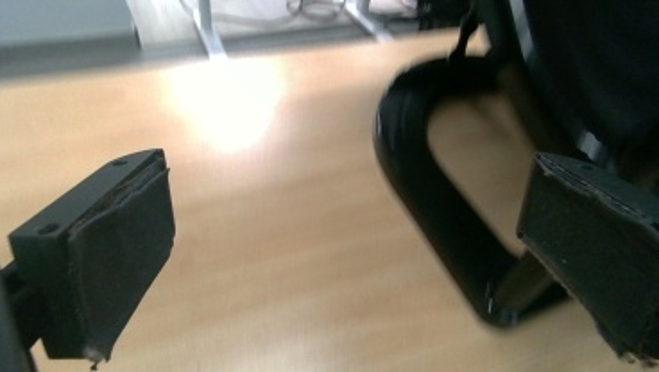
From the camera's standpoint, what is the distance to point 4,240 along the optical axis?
20.7 centimetres

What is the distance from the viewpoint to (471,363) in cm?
19.5

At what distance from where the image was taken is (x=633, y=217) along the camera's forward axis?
6.4cm

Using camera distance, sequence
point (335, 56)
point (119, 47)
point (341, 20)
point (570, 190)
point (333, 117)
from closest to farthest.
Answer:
1. point (570, 190)
2. point (333, 117)
3. point (335, 56)
4. point (119, 47)
5. point (341, 20)

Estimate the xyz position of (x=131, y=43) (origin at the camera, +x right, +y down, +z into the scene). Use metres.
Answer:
(-0.759, -0.546, 1.453)

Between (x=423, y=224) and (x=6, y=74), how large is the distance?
5.182ft

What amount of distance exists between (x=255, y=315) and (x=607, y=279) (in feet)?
0.53

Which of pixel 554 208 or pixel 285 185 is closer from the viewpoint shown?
pixel 554 208

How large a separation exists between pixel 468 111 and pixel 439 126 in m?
0.04

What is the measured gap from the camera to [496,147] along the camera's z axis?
1.027 ft

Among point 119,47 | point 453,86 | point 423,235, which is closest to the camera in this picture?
point 423,235

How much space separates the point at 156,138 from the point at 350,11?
6.270 feet

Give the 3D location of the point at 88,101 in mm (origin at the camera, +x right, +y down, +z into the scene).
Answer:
(-185, -65, 291)

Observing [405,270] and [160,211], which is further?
[405,270]

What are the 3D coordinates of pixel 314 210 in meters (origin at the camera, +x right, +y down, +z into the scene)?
(-0.010, 0.015, 0.247)

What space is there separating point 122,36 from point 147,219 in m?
1.63

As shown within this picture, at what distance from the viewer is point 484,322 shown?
20.9cm

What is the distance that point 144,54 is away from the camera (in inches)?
57.92

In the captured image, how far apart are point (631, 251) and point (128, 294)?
3.46 inches

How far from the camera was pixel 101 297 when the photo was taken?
0.212 feet

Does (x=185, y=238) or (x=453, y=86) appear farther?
(x=453, y=86)

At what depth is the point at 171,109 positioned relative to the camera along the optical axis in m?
0.29

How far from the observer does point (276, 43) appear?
66.17 inches
